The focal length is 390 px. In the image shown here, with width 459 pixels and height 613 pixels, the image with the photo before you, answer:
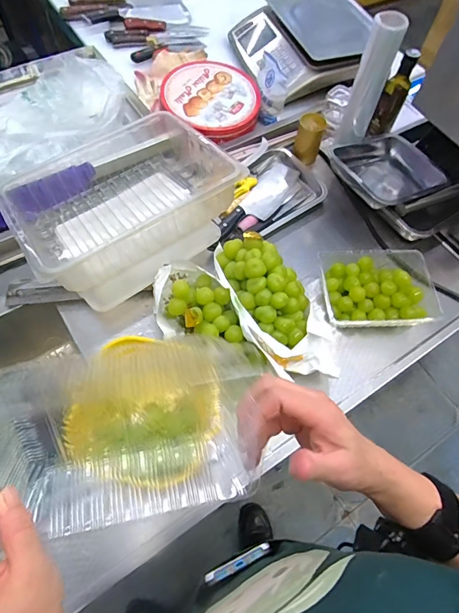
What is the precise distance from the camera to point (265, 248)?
652 mm

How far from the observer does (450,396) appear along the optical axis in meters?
1.53

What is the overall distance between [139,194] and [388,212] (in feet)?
1.64

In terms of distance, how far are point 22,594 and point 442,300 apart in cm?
78.6

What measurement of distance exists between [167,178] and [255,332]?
357 millimetres

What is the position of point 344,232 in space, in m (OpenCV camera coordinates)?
(0.270, -0.173, 0.909)

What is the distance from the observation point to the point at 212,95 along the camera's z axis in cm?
88.9

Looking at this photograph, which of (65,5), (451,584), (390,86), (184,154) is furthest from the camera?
(65,5)

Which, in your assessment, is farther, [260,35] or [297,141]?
[260,35]

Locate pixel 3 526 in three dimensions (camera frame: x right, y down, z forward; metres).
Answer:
(-0.159, 0.155, 0.272)

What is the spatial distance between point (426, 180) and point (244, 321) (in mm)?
599

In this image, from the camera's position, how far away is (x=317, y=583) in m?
0.26

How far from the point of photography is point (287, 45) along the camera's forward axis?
3.327 ft

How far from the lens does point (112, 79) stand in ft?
2.71

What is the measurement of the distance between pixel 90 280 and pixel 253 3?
3.753ft

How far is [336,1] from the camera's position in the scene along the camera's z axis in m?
1.03

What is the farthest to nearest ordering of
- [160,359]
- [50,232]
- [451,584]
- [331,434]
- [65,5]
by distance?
1. [65,5]
2. [50,232]
3. [160,359]
4. [331,434]
5. [451,584]

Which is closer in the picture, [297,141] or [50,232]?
[50,232]

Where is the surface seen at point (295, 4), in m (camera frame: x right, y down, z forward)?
(0.181, -0.833, 1.065)

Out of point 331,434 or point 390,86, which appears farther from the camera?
point 390,86

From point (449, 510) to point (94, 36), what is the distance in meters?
1.36

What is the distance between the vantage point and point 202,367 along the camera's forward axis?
1.966ft

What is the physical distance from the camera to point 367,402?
4.845 ft
